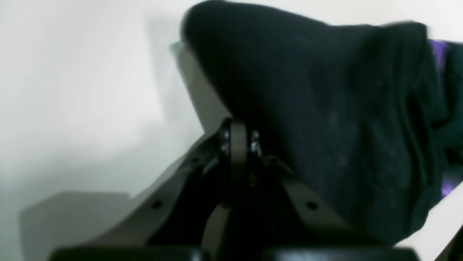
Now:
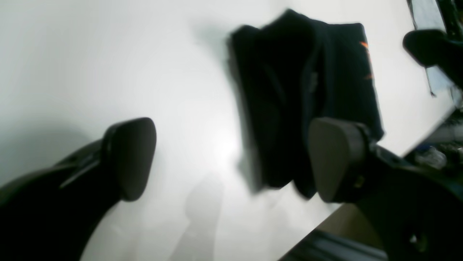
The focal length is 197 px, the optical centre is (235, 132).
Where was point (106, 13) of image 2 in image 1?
out of view
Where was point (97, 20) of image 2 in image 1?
out of view
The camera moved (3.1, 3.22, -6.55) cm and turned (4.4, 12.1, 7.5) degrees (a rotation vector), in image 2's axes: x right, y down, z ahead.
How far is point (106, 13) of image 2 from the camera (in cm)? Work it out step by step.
Match in image 1: out of view, so can't triangulate
Estimated depth ≈ 15.1 cm
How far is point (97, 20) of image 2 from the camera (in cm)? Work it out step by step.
Match in image 1: out of view, so can't triangulate
Estimated depth ≈ 14.8 cm
